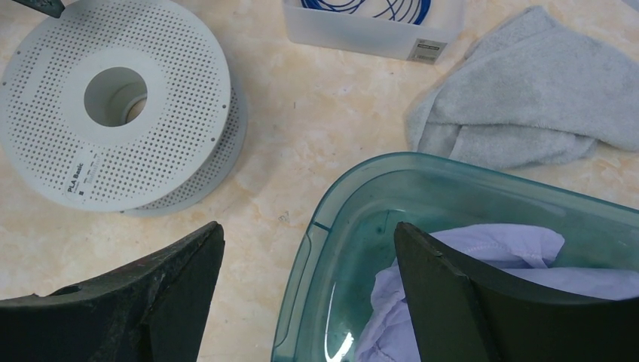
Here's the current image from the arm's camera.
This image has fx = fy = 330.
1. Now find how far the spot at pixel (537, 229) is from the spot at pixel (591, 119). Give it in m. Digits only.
0.124
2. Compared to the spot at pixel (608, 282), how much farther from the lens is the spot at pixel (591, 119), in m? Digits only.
0.046
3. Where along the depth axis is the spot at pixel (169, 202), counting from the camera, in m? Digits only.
0.328
